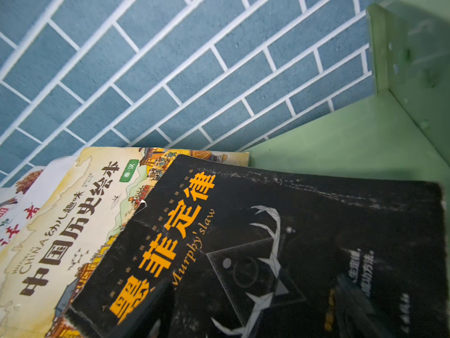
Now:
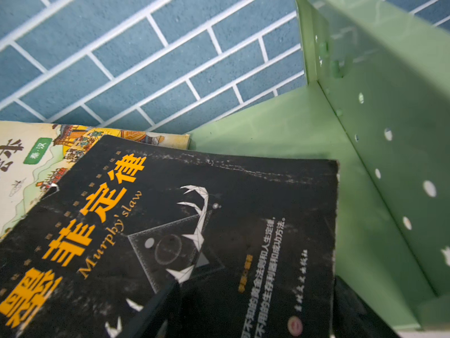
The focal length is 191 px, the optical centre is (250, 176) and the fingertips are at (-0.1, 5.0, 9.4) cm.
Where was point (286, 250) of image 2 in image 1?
[379, 290]
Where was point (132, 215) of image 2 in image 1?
[208, 233]
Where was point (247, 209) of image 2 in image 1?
[325, 236]
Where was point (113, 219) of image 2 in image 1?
[192, 235]
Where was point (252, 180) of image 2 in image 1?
[327, 203]
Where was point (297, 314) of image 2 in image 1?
out of view
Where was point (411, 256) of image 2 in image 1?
out of view
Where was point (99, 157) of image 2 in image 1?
[175, 175]
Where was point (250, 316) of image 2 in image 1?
out of view
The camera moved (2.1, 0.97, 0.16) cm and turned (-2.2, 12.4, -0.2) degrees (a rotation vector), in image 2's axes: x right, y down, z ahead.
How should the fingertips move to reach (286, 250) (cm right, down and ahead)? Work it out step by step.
In image 1: (379, 290)
Lens distortion: small
Corrected for the turn = (379, 290) rotated by (2.2, -12.4, 0.2) degrees = (324, 269)
Shift in x = 324 - 286 = 38 px
Pixels from centre = 324 - 250 = 74 px
Depth = (focal length · move right - pixels from centre · move ahead) / shift = (191 · 2.1 - 74 · 0.16) / 38 = (401.1 - 11.84) / 38 = 389.26 / 38 = 10.2 cm
Right of the camera ≈ 1.9 cm
Down from the camera ≈ 3.7 cm
Offset = (right, down, depth) - fingertips = (1.9, 3.7, 10.2) - (-0.1, 5.0, 9.4) = (2.0, -1.3, 0.8) cm
Between the fingers? maybe
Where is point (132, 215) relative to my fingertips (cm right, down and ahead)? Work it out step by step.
In image 1: (208, 233)
Lens distortion: small
Corrected for the turn = (208, 233) rotated by (2.2, -12.4, 0.2) degrees = (162, 229)
Shift in x = 162 - 132 = 30 px
Pixels from centre = 162 - 250 = -88 px
Depth = (focal length · move right - pixels from centre · move ahead) / shift = (191 · 2.1 - (-88) · 0.16) / 30 = (401.1 - (-14.08)) / 30 = 415.18 / 30 = 13.8 cm
Right of the camera ≈ -8.5 cm
Down from the camera ≈ 2.6 cm
Offset = (right, down, depth) - fingertips = (-8.5, 2.6, 13.8) - (-0.1, 5.0, 9.4) = (-8.4, -2.4, 4.4) cm
Between the fingers? no
